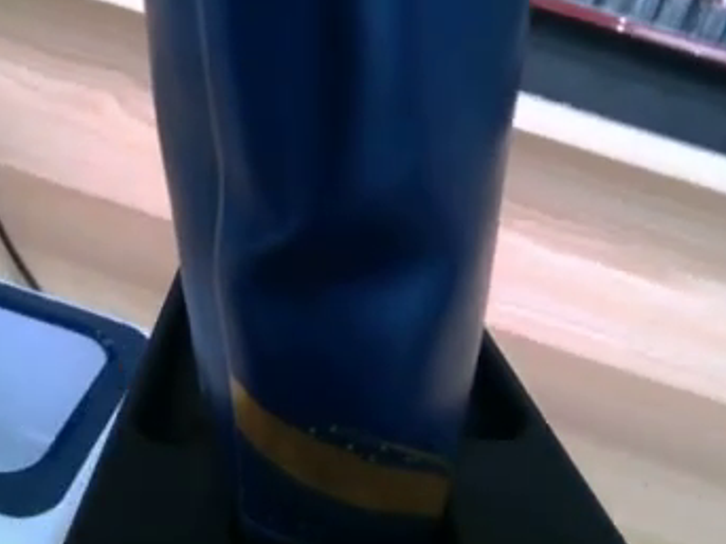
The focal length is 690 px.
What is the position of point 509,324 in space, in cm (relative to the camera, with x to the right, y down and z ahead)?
(10.6, 4.0, 53.9)

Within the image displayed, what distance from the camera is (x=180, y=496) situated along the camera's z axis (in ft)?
0.233

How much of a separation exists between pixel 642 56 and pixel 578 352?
1.343 metres

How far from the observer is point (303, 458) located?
0.207 feet

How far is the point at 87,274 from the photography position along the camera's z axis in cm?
40.7

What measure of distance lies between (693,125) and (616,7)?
32.7 cm

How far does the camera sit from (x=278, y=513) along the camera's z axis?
0.067 metres

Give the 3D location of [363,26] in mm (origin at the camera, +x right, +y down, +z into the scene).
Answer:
(0, -16, 46)

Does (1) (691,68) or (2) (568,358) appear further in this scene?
(1) (691,68)

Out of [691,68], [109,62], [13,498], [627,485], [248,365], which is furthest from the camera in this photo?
[691,68]

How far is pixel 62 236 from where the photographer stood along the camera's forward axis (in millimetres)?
443

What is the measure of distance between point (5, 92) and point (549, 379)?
457 mm

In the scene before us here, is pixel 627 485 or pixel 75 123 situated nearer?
pixel 627 485

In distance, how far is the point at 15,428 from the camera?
0.178 meters

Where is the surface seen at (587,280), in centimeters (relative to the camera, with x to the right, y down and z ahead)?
(15.5, 0.6, 51.8)

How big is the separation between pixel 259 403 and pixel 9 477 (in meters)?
0.136

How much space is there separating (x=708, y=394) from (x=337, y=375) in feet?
1.811

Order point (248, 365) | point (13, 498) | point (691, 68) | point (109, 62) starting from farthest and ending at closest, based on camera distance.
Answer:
point (691, 68), point (109, 62), point (13, 498), point (248, 365)

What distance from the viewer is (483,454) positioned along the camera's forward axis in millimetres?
80

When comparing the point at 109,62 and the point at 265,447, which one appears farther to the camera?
the point at 109,62

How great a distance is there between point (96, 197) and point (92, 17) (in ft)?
0.451

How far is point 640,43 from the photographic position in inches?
65.46

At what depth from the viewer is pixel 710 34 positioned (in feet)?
5.270
